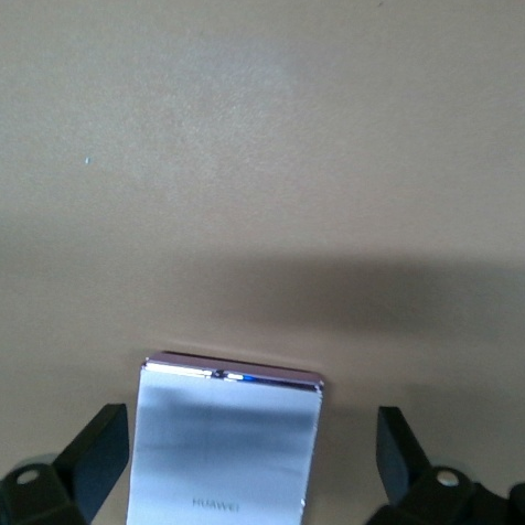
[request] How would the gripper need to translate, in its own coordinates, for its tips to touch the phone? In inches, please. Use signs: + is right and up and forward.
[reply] -0.5, -0.3, +0.2
